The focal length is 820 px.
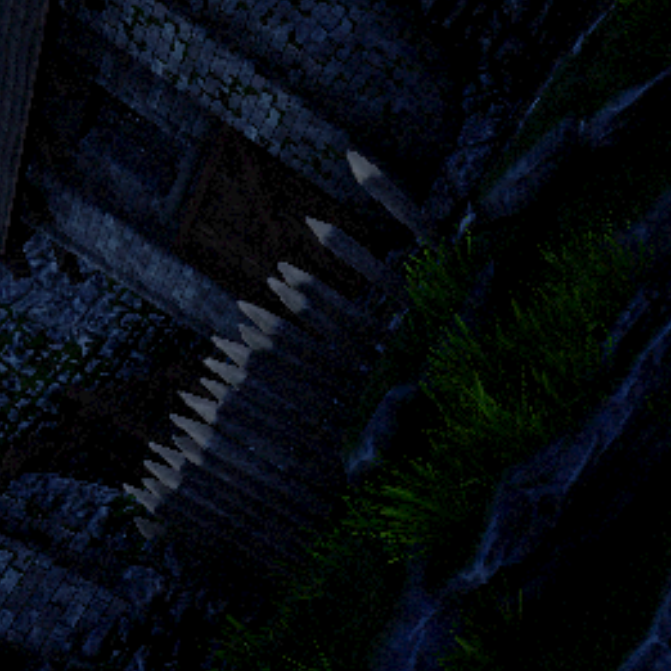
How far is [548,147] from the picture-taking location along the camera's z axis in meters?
8.50

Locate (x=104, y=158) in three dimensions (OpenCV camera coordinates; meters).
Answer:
(-3.62, -2.65, 13.86)

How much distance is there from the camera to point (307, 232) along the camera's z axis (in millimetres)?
13355

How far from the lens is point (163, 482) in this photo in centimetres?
943

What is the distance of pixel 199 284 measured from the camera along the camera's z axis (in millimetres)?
14624

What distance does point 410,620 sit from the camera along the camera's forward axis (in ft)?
19.6

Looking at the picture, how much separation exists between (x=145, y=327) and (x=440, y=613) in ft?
74.1

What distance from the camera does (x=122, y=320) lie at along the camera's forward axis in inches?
1067

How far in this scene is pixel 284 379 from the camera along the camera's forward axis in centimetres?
936

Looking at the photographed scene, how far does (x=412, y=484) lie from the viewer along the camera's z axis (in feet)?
20.6

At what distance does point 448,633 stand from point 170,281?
10134 mm

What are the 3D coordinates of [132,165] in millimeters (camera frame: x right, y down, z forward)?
(-3199, -2549, 13931)

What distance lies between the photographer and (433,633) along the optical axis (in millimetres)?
5891

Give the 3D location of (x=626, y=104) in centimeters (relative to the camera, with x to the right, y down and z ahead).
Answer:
(257, -196, 770)
